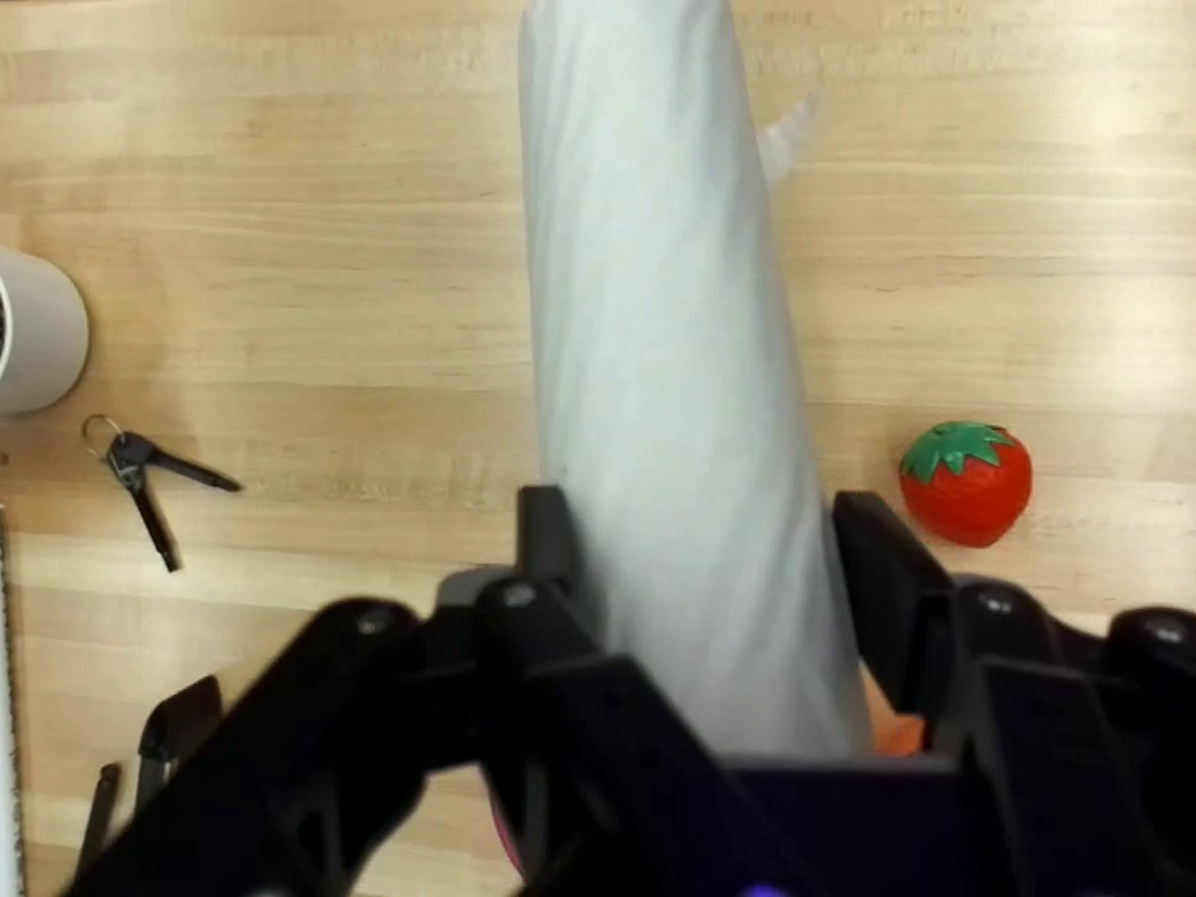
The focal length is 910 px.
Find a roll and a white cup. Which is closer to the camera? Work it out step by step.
Roll: at (672, 431), depth ≈ 15.1 cm
White cup: at (46, 315), depth ≈ 40.8 cm
Compare the depths: 15.1 < 40.8
Closer: roll
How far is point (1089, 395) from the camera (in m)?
0.358
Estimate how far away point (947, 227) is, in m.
0.364
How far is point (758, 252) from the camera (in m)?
0.167
